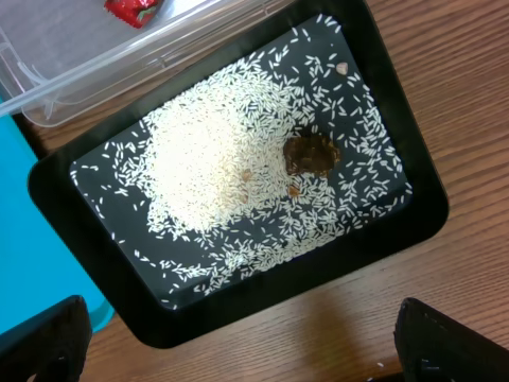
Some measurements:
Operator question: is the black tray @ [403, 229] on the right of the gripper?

yes

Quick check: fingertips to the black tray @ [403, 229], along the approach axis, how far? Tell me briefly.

16.6 cm more.

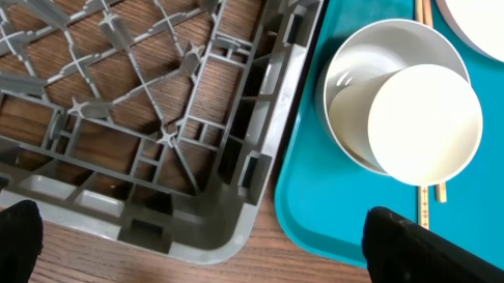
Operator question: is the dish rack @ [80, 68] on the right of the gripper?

no

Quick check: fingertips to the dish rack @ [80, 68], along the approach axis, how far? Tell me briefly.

17.8 cm more.

